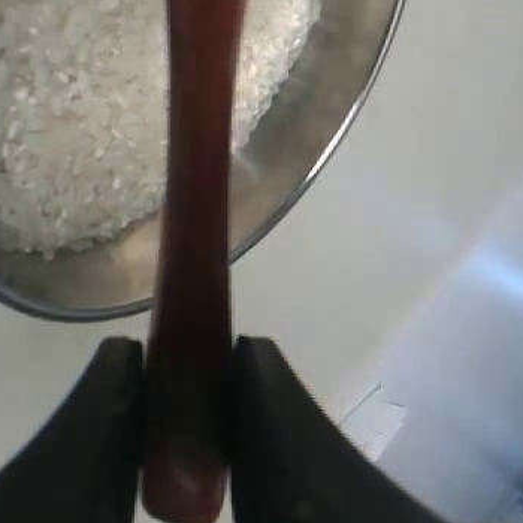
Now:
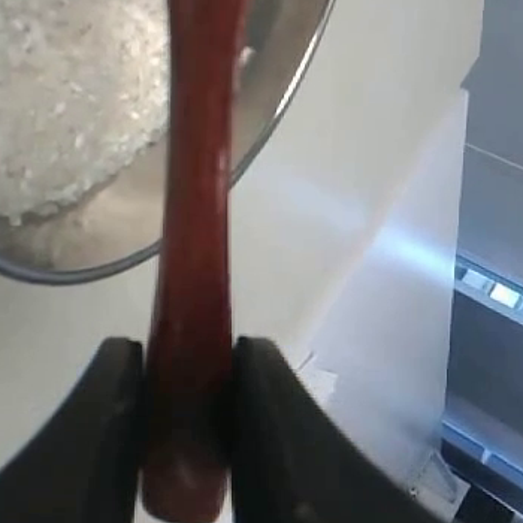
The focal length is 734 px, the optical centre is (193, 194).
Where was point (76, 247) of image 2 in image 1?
[105, 284]
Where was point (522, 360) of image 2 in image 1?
out of view
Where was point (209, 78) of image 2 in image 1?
moved
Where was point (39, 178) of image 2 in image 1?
[74, 217]
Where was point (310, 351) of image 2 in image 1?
[376, 384]
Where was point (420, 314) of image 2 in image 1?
[508, 353]
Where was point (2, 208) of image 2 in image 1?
[36, 244]
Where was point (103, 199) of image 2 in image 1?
[141, 235]
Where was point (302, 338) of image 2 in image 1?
[368, 371]
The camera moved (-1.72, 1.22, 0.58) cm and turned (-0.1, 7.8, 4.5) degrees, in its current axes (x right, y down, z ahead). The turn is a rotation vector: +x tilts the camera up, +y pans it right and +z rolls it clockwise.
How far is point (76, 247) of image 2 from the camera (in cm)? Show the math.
In image 1: (105, 284)
Lens distortion: small
Corrected for the turn = (105, 284) rotated by (0.1, -7.8, -4.5) degrees = (9, 296)
Parallax in x = 9 − 76 = -67 px
Pixels from centre = 9 − 193 = -184 px
Depth = (focal length × move right − pixels from centre × move ahead) ÷ parallax = (734 × (-1.72) − (-184) × 0.58) ÷ (-67) = (-1262.48 − (-106.72)) ÷ (-67) = -1155.76 ÷ (-67) = 17.3 cm
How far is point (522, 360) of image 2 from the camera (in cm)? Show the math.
In image 1: out of view, so can't triangulate
Estimated depth ≈ 247.7 cm
